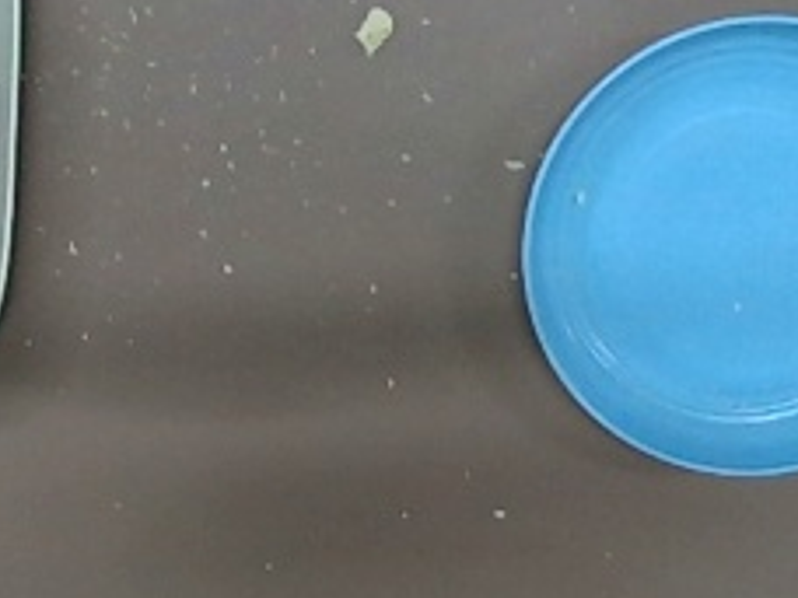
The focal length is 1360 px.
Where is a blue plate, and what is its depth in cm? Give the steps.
Pixel: (764, 204)
Endpoints: (757, 19), (757, 473)
Apparent size = 473 - 19 = 454 px
Physical size ≈ 19.8 cm
Distance from the camera = focal length · physical size / apparent size = 1360 · 19.8 / 454 = 59.3 cm
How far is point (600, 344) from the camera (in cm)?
59.9
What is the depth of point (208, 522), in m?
0.629
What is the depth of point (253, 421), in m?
0.620
